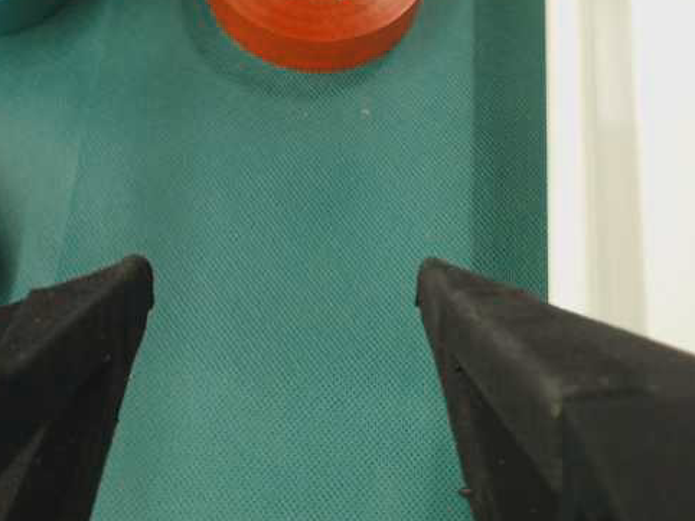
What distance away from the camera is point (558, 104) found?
0.841 ft

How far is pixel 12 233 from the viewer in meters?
0.270

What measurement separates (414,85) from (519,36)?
0.041 m

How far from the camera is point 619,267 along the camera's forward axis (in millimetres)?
285

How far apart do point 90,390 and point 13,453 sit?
3.3 cm

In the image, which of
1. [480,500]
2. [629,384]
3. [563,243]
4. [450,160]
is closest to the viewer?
[629,384]

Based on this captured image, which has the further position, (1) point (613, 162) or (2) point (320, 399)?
(1) point (613, 162)

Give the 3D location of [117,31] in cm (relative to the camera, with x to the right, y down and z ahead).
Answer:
(-7.4, -7.4, 29.6)

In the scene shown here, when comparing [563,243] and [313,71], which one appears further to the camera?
[313,71]

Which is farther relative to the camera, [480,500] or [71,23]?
[71,23]

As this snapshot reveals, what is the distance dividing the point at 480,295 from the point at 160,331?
0.155 meters

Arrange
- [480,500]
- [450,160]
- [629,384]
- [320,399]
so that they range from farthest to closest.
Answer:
[450,160]
[320,399]
[480,500]
[629,384]

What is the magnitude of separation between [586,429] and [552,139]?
17.5 centimetres

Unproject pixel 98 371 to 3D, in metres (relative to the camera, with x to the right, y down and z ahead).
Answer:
(-0.034, 0.015, 0.128)

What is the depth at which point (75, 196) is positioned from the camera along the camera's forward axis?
27.6 centimetres

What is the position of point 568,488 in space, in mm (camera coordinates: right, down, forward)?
(22, 23, 96)

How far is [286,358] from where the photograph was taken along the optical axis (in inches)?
10.49

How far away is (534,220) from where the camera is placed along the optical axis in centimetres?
28.9

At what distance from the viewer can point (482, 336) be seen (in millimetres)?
120

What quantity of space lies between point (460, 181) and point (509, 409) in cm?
18.6

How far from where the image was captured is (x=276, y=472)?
0.838 ft

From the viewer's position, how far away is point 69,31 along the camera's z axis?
29.5 cm

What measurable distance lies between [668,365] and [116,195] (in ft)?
0.680
